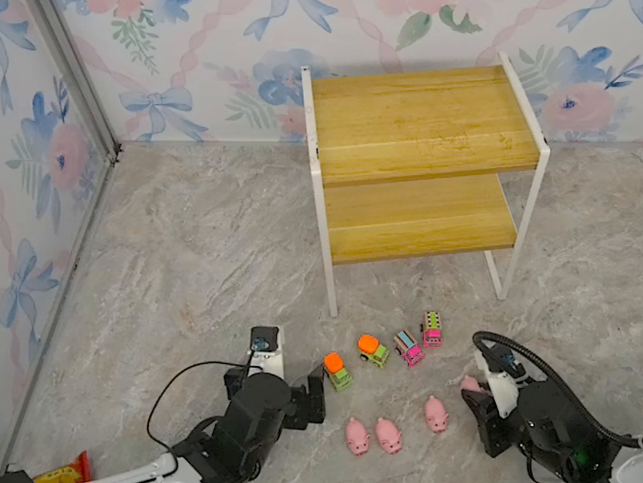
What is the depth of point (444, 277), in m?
1.036
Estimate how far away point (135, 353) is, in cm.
94.6
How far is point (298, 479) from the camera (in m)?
0.832
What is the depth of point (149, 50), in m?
1.086
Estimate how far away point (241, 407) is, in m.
0.658
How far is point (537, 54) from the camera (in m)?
1.097
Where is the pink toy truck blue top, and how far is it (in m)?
(405, 343), 0.922 m
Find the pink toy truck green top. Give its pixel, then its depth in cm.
(433, 333), 93.3 cm
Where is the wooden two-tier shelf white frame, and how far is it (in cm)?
(399, 154), 76.1 cm
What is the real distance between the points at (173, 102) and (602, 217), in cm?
85.4
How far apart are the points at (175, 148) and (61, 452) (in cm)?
60.2
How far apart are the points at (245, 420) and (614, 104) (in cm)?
93.3
